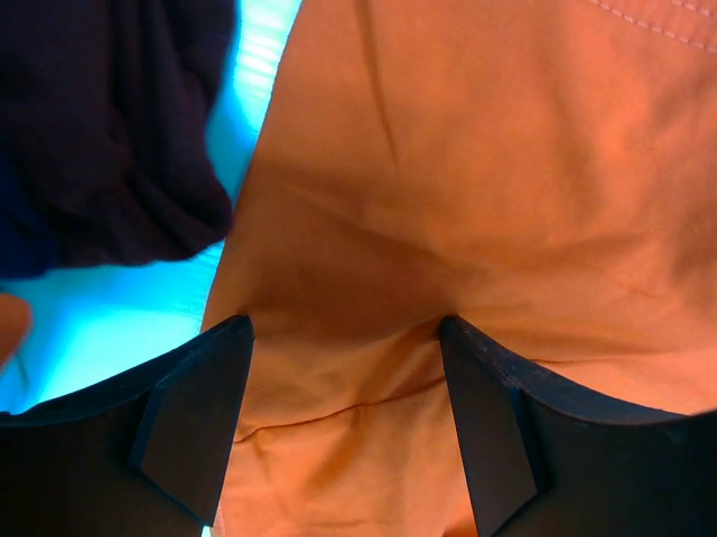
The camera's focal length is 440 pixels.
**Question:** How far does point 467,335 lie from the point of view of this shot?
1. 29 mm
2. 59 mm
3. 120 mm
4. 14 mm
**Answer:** 3.

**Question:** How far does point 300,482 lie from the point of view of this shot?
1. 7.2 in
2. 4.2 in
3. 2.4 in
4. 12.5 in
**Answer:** 1.

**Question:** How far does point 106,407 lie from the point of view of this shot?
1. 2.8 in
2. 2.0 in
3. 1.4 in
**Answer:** 1.

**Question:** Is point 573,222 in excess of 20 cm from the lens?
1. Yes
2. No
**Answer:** 2.

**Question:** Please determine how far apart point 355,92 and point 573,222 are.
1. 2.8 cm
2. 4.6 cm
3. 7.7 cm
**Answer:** 3.

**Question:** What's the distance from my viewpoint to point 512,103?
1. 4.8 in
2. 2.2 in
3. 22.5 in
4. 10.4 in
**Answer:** 1.

